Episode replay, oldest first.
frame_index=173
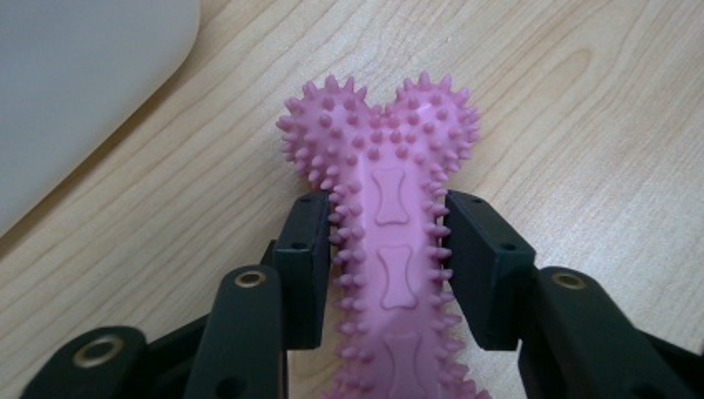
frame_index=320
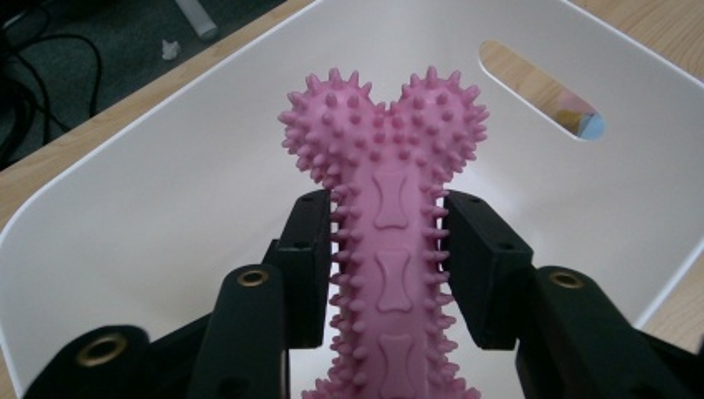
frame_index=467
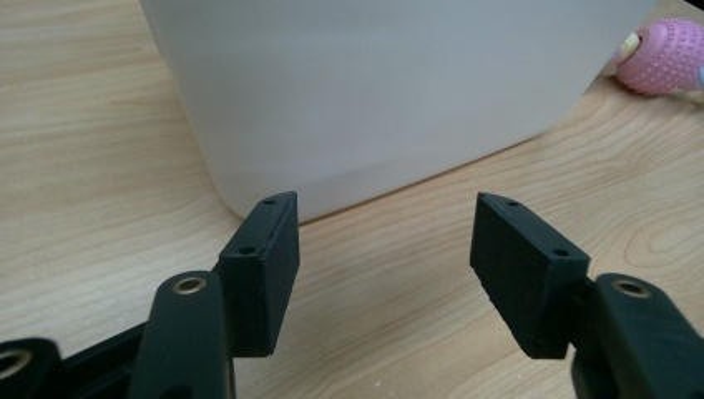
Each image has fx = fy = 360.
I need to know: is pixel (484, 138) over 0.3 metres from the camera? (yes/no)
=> no
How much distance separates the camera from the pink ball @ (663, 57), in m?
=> 0.280
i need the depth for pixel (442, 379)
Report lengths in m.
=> 0.161
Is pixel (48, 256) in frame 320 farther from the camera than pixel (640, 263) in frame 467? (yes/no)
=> no
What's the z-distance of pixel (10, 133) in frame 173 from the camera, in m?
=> 0.090
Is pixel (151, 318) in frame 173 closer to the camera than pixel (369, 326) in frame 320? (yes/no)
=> no
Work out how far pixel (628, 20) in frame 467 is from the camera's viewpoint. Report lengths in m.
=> 0.182
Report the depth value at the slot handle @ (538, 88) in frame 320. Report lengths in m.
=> 0.322
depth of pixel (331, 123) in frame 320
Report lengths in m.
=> 0.087
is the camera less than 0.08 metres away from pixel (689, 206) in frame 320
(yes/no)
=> no
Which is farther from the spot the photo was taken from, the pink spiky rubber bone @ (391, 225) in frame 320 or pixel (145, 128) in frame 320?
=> pixel (145, 128) in frame 320
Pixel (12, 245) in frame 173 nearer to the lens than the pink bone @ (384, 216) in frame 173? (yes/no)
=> no
